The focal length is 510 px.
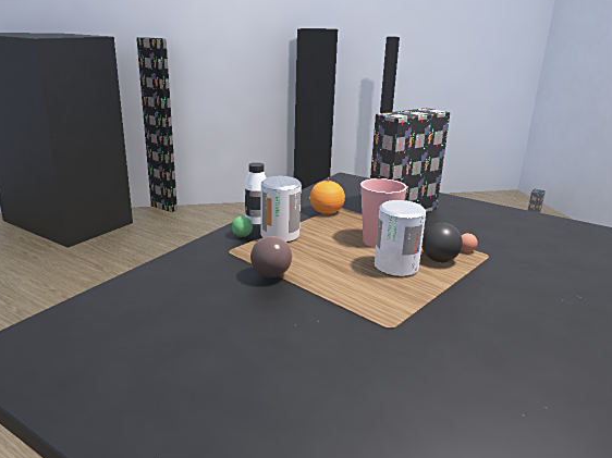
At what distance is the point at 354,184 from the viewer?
1295mm

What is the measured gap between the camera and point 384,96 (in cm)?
286.1

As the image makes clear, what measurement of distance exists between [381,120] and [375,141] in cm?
4.8

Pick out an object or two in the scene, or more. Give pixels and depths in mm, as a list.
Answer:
- can [399, 237]: 809 mm
- bottle [254, 192]: 1006 mm
- ball [271, 257]: 783 mm

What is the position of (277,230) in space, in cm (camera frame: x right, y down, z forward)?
(-5.3, 0.2, 93.1)

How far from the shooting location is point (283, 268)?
2.612 ft

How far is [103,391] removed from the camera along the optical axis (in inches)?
22.45

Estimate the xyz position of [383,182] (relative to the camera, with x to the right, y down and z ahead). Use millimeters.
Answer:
(146, -88, 960)

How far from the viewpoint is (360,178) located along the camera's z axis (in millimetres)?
1339

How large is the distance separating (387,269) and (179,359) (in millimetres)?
369

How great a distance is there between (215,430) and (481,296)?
465 mm

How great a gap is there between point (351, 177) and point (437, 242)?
20.54 inches

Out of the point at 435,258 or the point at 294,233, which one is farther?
the point at 294,233

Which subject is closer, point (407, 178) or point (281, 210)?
point (281, 210)

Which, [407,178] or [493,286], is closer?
[493,286]

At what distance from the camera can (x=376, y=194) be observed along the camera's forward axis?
892 mm

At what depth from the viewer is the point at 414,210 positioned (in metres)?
0.814

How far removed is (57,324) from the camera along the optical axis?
0.684 m
